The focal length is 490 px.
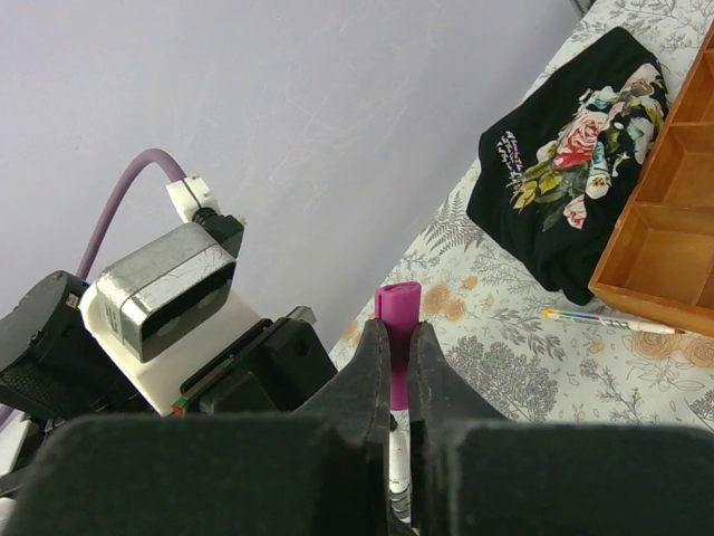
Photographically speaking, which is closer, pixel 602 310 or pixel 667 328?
pixel 667 328

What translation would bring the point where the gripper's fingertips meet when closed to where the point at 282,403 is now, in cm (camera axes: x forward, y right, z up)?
(6.2, -4.6, -3.9)

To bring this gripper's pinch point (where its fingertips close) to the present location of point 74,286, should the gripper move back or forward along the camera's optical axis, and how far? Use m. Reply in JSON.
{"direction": "forward", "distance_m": 0.093}

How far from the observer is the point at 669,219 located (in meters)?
0.40

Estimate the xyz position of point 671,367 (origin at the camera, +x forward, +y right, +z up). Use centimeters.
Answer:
(37.1, 25.8, -8.2)

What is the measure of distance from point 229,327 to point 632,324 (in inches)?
13.92

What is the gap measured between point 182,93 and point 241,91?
0.219ft

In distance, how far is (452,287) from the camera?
2.007 ft

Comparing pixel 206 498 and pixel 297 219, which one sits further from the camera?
pixel 297 219

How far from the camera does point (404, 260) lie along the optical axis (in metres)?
0.71

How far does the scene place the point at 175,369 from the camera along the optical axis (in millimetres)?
202

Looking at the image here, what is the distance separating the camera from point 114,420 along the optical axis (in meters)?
0.04

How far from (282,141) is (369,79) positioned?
0.467ft

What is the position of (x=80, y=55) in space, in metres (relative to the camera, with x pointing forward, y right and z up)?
(0.540, -0.289, 0.224)

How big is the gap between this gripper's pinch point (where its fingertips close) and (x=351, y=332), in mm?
591

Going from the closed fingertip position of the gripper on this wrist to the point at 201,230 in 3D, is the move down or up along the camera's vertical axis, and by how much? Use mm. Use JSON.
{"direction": "up", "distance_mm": 33}

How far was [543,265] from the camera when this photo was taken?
460 millimetres

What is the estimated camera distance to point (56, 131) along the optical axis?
0.56 metres

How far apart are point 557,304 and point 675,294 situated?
11.4 cm

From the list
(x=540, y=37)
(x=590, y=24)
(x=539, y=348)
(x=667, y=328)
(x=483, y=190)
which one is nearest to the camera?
(x=667, y=328)

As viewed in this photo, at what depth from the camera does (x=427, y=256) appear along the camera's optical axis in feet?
2.23

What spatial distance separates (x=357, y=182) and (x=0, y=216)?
0.42 metres

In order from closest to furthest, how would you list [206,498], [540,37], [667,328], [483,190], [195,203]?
[206,498], [195,203], [667,328], [483,190], [540,37]

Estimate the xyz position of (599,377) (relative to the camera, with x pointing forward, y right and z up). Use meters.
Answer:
(0.413, 0.218, -0.099)

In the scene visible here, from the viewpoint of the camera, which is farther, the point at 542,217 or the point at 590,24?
the point at 590,24

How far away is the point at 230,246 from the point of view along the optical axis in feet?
0.66

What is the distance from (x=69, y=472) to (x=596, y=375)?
457mm
